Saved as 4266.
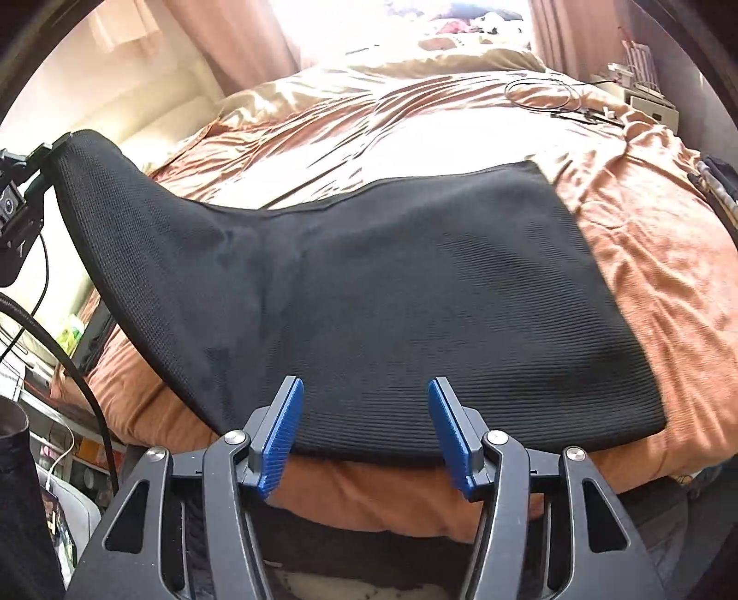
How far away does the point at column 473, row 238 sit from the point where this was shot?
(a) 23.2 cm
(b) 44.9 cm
(a) 23.2 cm

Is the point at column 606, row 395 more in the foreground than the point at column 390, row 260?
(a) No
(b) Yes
(b) Yes

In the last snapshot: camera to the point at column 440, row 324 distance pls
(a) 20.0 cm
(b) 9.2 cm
(a) 20.0 cm

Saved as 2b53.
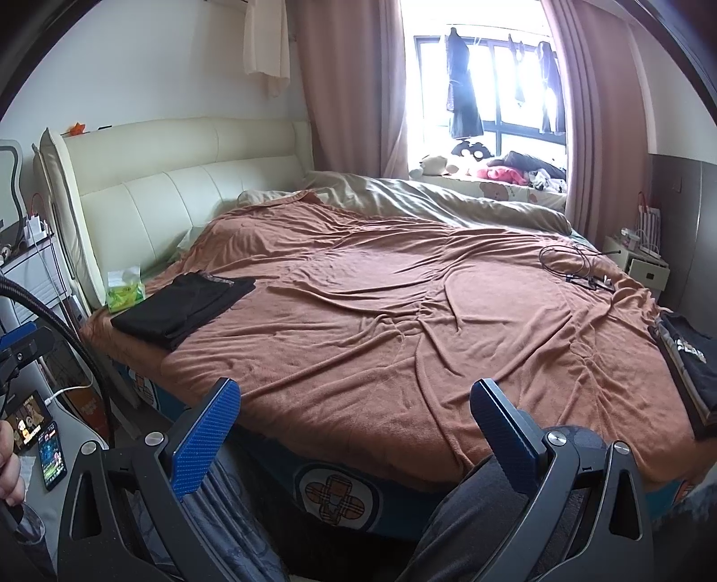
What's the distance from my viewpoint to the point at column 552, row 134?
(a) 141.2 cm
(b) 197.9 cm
(a) 141.2 cm

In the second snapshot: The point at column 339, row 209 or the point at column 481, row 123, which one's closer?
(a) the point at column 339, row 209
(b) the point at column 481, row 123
(a) the point at column 339, row 209

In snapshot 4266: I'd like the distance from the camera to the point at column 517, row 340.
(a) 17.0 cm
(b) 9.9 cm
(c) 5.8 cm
(a) 17.0 cm

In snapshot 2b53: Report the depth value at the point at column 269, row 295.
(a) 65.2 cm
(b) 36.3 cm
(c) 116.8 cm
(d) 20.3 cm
(a) 65.2 cm

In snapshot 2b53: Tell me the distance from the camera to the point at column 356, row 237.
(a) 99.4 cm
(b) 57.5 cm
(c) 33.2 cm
(a) 99.4 cm

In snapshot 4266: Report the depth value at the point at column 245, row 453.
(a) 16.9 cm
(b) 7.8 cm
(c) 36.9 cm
(b) 7.8 cm

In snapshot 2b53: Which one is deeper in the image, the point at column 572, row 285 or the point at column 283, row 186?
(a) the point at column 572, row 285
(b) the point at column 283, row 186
(b) the point at column 283, row 186

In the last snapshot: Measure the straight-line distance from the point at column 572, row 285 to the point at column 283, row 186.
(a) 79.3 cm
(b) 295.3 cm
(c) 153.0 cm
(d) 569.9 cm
(c) 153.0 cm

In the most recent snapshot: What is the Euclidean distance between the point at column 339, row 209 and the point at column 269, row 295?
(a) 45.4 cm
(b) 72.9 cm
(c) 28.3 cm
(b) 72.9 cm

